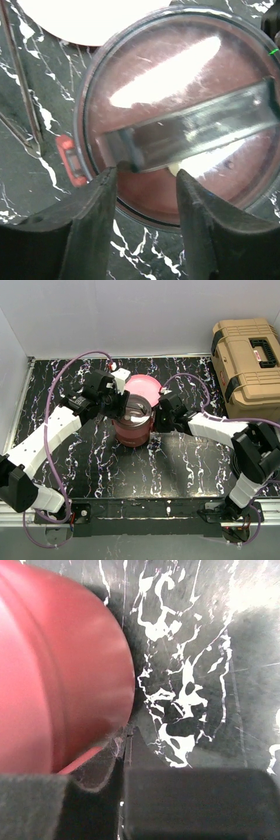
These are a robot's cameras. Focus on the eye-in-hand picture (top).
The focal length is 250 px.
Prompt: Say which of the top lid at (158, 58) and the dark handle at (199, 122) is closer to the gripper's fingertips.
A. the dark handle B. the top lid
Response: A. the dark handle

